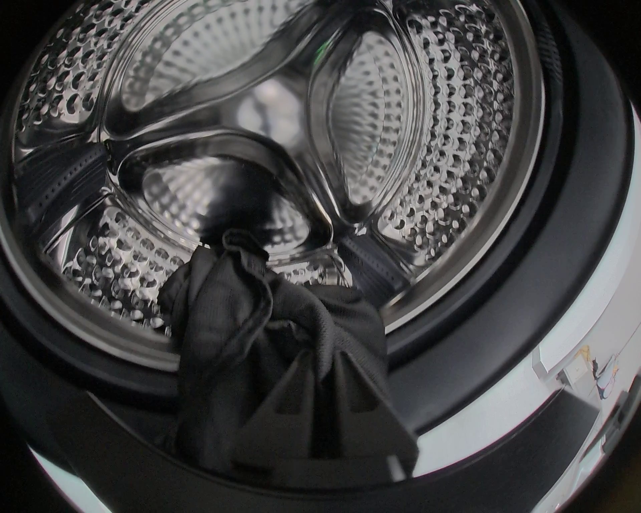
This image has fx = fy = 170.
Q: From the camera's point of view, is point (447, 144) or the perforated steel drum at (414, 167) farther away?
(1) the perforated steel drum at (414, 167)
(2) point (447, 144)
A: 1
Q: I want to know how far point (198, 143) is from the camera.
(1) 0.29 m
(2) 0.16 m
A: 2
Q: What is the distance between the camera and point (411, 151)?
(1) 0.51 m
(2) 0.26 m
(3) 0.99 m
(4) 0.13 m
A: 2
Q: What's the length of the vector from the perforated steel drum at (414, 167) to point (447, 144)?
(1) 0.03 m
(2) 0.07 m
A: 2
